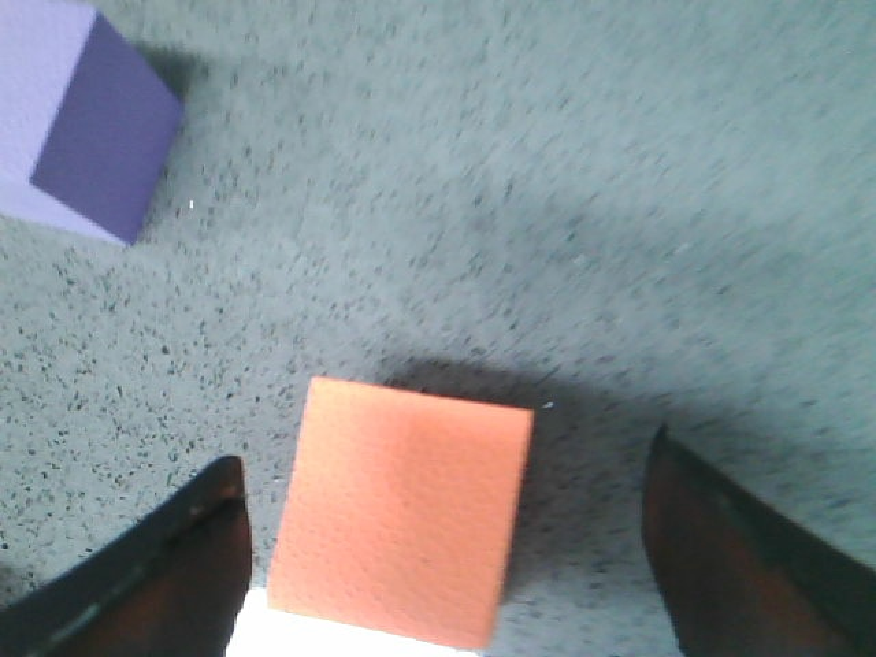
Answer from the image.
Query: If this image is rotated 90 degrees counterclockwise, would the purple cube at (89, 117) end up below or above the gripper?
Result: Below.
Query: If the arm swaps the places of the orange cube at (393, 541) and the purple cube at (89, 117), which way does the purple cube at (89, 117) travel in the image, right or left?
Result: Right.
Query: If a loop walks image rows from top to bottom, which of the orange cube at (393, 541) or the purple cube at (89, 117) does it hit first?
Result: The purple cube.
